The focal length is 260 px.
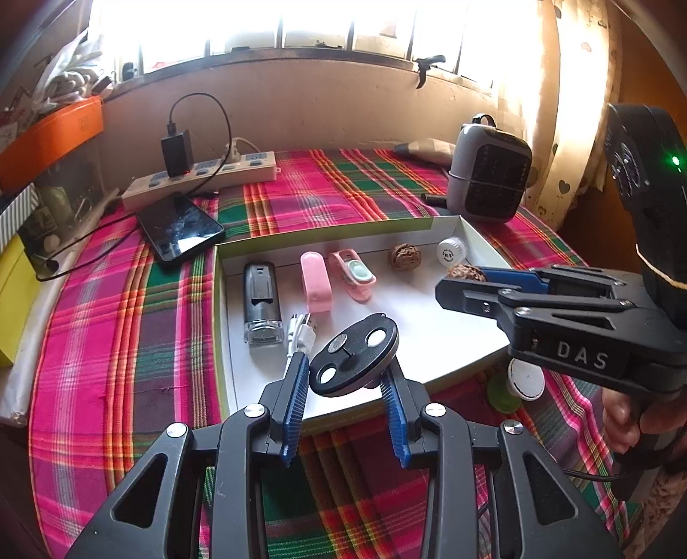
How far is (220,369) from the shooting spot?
12.7 centimetres

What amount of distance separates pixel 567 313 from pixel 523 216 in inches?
16.03

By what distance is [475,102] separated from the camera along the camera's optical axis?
48.8cm

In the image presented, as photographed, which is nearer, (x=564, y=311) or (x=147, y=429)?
(x=564, y=311)

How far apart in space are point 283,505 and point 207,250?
0.228 m

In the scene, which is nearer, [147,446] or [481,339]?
[147,446]

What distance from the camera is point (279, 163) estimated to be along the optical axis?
0.410 meters

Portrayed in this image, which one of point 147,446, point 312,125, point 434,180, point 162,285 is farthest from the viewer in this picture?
point 312,125

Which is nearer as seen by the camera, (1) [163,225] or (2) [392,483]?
(2) [392,483]

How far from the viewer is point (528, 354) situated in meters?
0.075

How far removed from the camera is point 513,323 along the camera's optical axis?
0.278 feet

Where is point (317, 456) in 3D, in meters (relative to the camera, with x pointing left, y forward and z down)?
(0.015, 0.128, 0.092)

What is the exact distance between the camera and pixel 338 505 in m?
0.109

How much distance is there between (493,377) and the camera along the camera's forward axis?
0.165 metres

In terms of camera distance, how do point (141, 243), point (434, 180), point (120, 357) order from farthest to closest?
point (434, 180) → point (141, 243) → point (120, 357)

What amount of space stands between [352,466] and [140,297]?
0.219 m

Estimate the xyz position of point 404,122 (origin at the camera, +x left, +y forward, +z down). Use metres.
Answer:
(-0.139, 0.502, -0.386)

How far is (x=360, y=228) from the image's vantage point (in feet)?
0.738

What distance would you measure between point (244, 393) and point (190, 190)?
311 millimetres

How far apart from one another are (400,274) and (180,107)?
492 millimetres

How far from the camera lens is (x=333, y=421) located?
122 mm

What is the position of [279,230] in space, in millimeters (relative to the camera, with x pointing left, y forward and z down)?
(66, 264, -64)

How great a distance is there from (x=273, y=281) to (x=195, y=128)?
42.4cm
